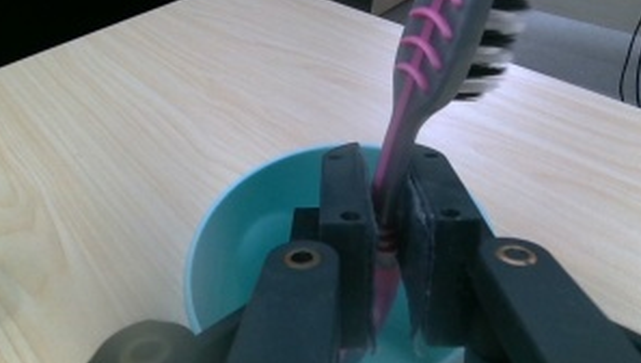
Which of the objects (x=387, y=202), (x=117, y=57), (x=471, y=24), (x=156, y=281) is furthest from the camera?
(x=117, y=57)

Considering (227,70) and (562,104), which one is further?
(227,70)

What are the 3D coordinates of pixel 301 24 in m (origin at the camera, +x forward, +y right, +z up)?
(0.464, -0.019, 0.158)

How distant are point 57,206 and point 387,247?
272 mm

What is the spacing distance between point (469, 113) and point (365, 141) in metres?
0.081

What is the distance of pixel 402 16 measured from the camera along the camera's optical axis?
193.3cm

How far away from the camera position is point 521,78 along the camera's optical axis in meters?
0.362

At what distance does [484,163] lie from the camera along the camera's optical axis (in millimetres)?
296

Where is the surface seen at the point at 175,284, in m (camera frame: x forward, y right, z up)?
(0.251, -0.075, -0.053)

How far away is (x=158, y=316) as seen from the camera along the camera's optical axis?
23.7 cm

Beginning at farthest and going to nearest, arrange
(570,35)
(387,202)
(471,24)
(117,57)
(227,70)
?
1. (570,35)
2. (117,57)
3. (227,70)
4. (387,202)
5. (471,24)

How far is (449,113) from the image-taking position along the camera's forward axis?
0.338m

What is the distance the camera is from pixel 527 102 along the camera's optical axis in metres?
0.338

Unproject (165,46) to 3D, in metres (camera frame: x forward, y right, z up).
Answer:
(0.453, -0.150, 0.131)

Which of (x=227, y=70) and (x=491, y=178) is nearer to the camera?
(x=491, y=178)

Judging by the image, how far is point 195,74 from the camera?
1.336 feet

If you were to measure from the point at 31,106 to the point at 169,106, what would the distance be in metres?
0.120

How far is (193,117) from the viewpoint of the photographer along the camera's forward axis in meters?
0.360

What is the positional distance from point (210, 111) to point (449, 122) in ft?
0.595

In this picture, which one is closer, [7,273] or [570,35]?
[7,273]

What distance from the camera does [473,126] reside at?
0.324m

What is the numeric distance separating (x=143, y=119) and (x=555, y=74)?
4.924 ft

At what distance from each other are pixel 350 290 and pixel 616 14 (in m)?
1.449
